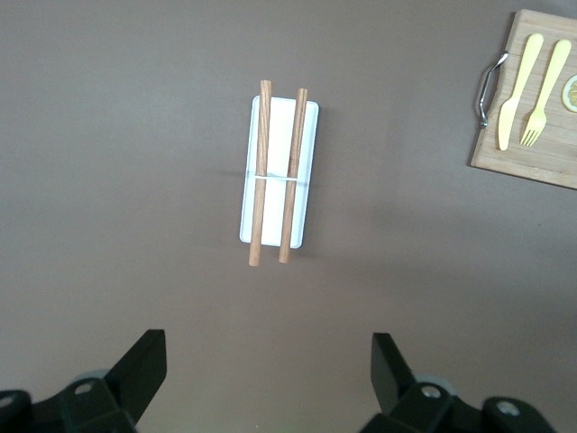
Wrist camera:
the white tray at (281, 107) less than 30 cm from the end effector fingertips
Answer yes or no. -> no
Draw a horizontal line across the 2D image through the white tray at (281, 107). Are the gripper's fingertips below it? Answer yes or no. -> yes
